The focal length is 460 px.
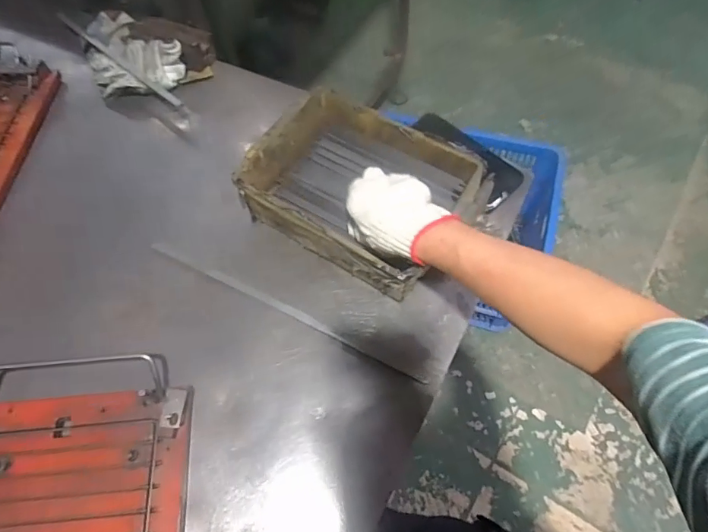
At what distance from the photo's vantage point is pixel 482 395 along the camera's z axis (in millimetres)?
1158

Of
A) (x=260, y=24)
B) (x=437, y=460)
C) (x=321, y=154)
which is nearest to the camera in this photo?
(x=321, y=154)

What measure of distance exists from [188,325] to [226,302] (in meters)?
0.048

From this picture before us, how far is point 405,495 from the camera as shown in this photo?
42.10 inches

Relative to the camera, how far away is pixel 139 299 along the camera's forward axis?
0.532m

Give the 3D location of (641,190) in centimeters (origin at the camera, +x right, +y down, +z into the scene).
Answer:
(86.9, -22.8, 139.8)

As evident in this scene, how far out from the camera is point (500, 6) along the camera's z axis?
1.886 m

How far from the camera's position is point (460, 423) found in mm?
1131

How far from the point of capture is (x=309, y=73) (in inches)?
71.41

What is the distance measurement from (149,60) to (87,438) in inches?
20.61

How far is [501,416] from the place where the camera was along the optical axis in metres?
1.131

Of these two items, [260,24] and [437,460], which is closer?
[437,460]

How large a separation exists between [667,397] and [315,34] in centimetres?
178.6

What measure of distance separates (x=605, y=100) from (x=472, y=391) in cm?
106.6

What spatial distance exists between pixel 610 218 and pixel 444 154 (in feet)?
3.526

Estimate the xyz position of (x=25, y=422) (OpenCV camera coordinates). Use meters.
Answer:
(-0.329, 0.157, 0.463)

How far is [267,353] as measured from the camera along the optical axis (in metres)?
0.503

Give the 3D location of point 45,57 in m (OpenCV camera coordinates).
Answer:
(-0.471, -0.318, 0.706)

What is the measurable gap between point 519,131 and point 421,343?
50.82 inches

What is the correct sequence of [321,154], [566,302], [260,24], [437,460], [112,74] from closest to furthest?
[566,302] → [321,154] → [112,74] → [437,460] → [260,24]

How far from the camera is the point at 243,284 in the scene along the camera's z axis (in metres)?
0.541

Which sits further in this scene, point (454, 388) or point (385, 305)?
point (454, 388)

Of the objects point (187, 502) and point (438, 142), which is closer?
point (187, 502)
